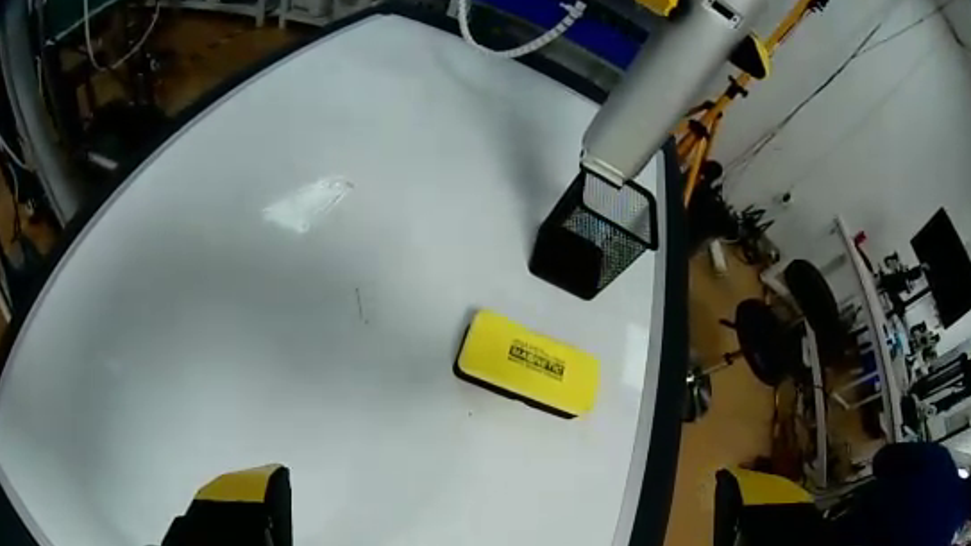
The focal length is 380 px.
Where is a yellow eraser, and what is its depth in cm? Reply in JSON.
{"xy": [519, 364], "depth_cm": 27.2}
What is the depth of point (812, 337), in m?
1.81
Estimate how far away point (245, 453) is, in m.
0.20
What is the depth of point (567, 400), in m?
0.27
